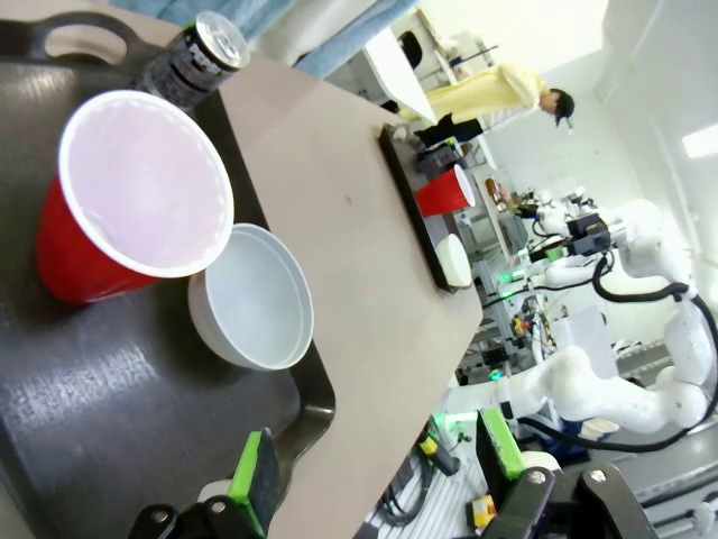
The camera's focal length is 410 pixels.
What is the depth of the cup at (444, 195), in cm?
92.0
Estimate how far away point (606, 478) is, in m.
0.076
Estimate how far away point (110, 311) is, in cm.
23.0
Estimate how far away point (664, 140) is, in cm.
271.7
